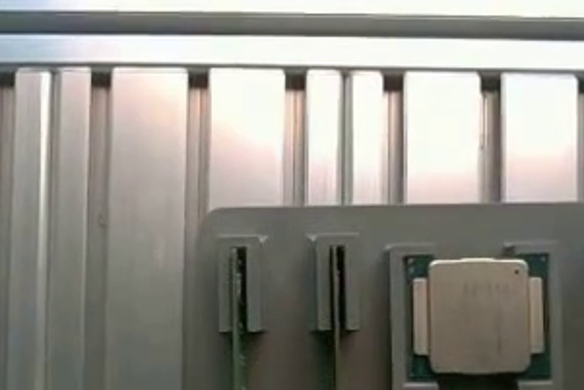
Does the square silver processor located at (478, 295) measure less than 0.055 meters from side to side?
Yes
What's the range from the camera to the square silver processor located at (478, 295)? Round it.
29 centimeters
